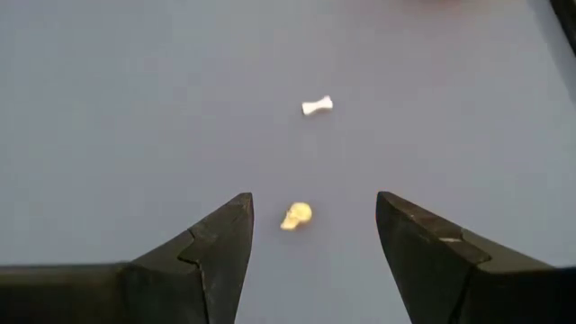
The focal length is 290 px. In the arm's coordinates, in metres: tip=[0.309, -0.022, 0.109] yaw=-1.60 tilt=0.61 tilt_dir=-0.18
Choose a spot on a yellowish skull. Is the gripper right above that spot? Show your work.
Yellowish skull: pixel (296, 216)
Spot straight below the gripper: (286, 219)
Error right in the image ≈ 0.007 m
Error up in the image ≈ 0.002 m
Image right, in the arm's axes = (cos(yaw), sin(yaw)) = (cos(-1.60), sin(-1.60)) = (-0.029, -1.000)
Image up, in the arm's axes = (-sin(yaw), cos(yaw)) = (1.000, -0.029)
Move = error right × image right + error up × image up = 0.007 × (-0.029, -1.000) + 0.002 × (1.000, -0.029) = (0.002, -0.007) m
Target = tip + move = (0.309, -0.022) + (0.002, -0.007) = (0.311, -0.029) m
Length of the move = √(0.002² + (-0.007)²) = 0.007 m
Lined up (within 0.02 m)? 0.007 < 0.02, so yes
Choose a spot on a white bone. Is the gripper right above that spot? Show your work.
White bone: pixel (317, 107)
Spot straight below the gripper: (286, 219)
Error right in the image ≈ 0.025 m
Error up in the image ≈ 0.088 m
Image right, in the arm's axes = (cos(yaw), sin(yaw)) = (cos(-1.60), sin(-1.60)) = (-0.029, -1.000)
Image up, in the arm's axes = (-sin(yaw), cos(yaw)) = (1.000, -0.029)
Move = error right × image right + error up × image up = 0.025 × (-0.029, -1.000) + 0.088 × (1.000, -0.029) = (0.087, -0.028) m
Target = tip + move = (0.309, -0.022) + (0.087, -0.028) = (0.396, -0.050) m
Length of the move = √(0.087² + (-0.028)²) = 0.091 m
Lined up (within 0.02 m)? 0.091 ≥ 0.02, so no
